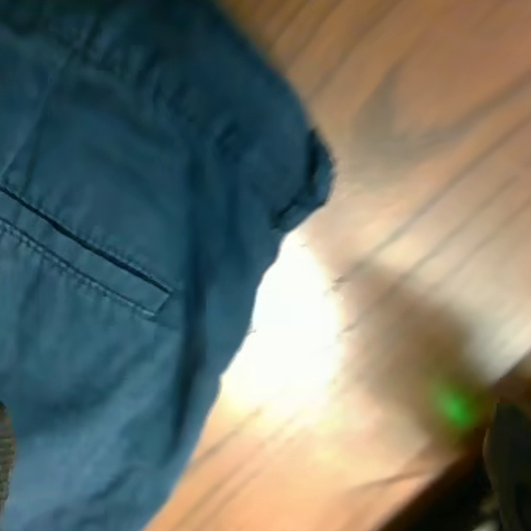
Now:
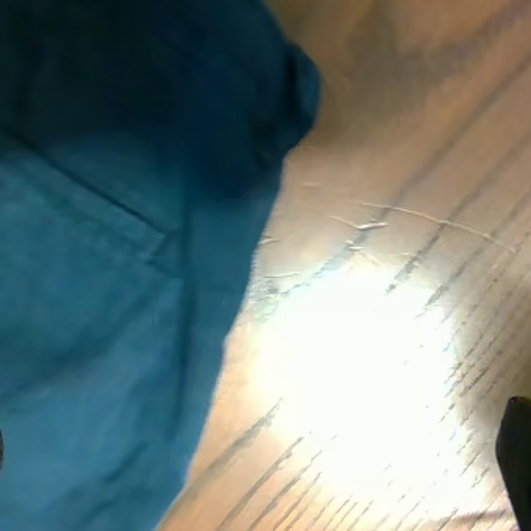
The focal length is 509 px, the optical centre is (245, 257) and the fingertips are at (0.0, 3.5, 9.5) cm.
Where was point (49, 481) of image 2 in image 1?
[37, 503]
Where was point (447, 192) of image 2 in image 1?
[413, 251]
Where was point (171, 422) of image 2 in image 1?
[163, 453]
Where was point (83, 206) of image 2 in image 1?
[88, 268]
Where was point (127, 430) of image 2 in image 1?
[116, 459]
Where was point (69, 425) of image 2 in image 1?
[59, 462]
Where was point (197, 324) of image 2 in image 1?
[200, 375]
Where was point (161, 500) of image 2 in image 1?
[149, 513]
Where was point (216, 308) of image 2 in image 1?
[220, 362]
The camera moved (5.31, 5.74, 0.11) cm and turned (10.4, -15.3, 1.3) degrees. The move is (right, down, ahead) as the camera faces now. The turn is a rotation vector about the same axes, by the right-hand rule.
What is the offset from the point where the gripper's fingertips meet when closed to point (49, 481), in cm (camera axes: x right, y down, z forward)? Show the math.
In image 1: (37, 503)
Lens distortion: small
Without the rotation = (37, 503) rotated by (-10.4, 15.3, -1.3) degrees = (176, 609)
Parallax in y = 609 − 481 = 128 px
Pixels from centre = 609 − 257 = 352 px
Depth = (focal length × move down − pixels from centre × move ahead) ÷ parallax = (509 × 5.74 − 352 × 0.11) ÷ 128 = (2921.66 − 38.72) ÷ 128 = 2882.94 ÷ 128 = 22.5 cm
Right of the camera ≈ -8.8 cm
Down from the camera ≈ 10.0 cm
From the fingertips = (right, down, depth) − fingertips = (-8.8, 10.0, 22.5) − (0.0, 3.5, 9.5) = (-8.8, 6.5, 13.0) cm
Is that point where the fingertips would close? no
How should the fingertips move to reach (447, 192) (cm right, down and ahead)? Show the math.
In image 1: (413, 251)
Lens distortion: small
Without the rotation = (413, 251) rotated by (-10.4, 15.3, -1.3) degrees = (588, 344)
Parallax in y = 344 − 192 = 152 px
Pixels from centre = 344 − 257 = 87 px
Depth = (focal length × move down − pixels from centre × move ahead) ÷ parallax = (509 × 5.74 − 87 × 0.11) ÷ 152 = (2921.66 − 9.57) ÷ 152 = 2912.09 ÷ 152 = 19.2 cm
Right of the camera = (x − centre x) × depth ÷ focal length = (447 − 245) × 19.2 ÷ 509 = 7.6 cm
Down from the camera = (y − centre y) × depth ÷ focal length = (192 − 257) × 19.2 ÷ 509 = -2.5 cm
From the fingertips = (right, down, depth) − fingertips = (7.6, -2.5, 19.2) − (0.0, 3.5, 9.5) = (7.6, -6.0, 9.7) cm
Is that point where the fingertips would close? no
